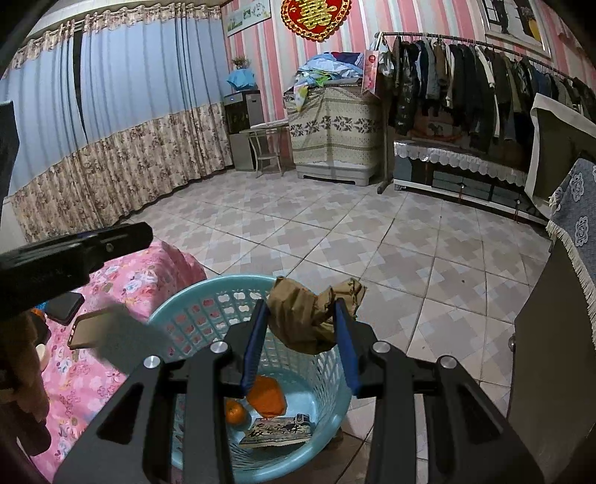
[request] I want to know how far the surface at column 102, row 211 is from the camera. Measure in metres. Roughly is fine.
[reply] 1.7
[request] What's the camera's distance to the surface at column 297, row 250? Measure in metres. Roughly is fine.
[reply] 1.2
[request] Determine whether the surface at column 354, row 248 is positioned farther from the camera than the surface at column 384, row 278.
[reply] yes
[request] Please tell me the depth of the surface at column 256, row 162 as seen from the camera. Measure in metres. Roughly is fine.
[reply] 2.6
[request] What's the distance to the surface at column 327, row 101 from the camera position? Measure in metres. Roughly is fine.
[reply] 1.6
[request] Is the surface at column 488, row 191 more than 2.1m from where the picture was taken?
[reply] no
